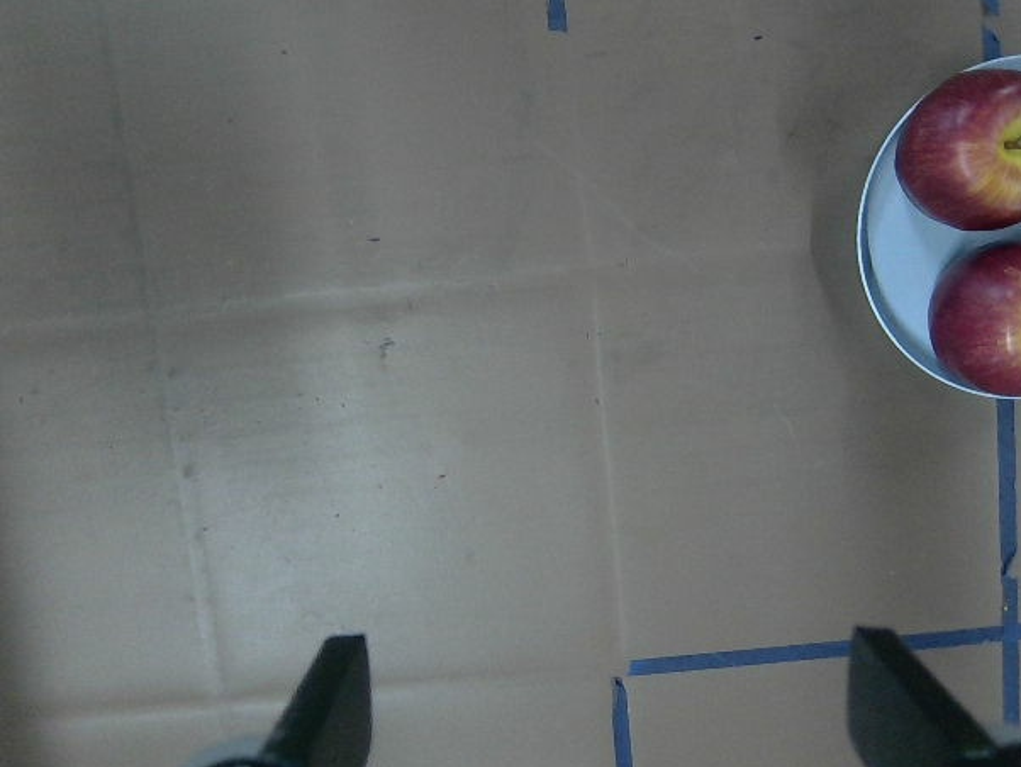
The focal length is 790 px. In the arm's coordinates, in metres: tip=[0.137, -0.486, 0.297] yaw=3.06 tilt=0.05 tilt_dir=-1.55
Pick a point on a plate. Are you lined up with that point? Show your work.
Plate: pixel (906, 246)
Where the gripper would land: (574, 441)
Offset right in the picture ≈ 0.185 m
Offset up in the picture ≈ 0.107 m
Picture right, in the arm's axes = (cos(yaw), sin(yaw)) = (cos(3.06), sin(3.06)) = (-0.997, 0.082)
Picture up, in the arm's axes = (-sin(yaw), cos(yaw)) = (-0.082, -0.997)
Move = offset right × picture right + offset up × picture up = 0.185 × (-0.997, 0.082) + 0.107 × (-0.082, -0.997) = (-0.193, -0.092) m
Goal = tip + move = (0.137, -0.486) + (-0.193, -0.092) = (-0.056, -0.578) m
Distance to move = √((-0.193)² + (-0.092)²) = 0.214 m
Lined up (within 0.02 m)? 0.214 ≥ 0.02, so no
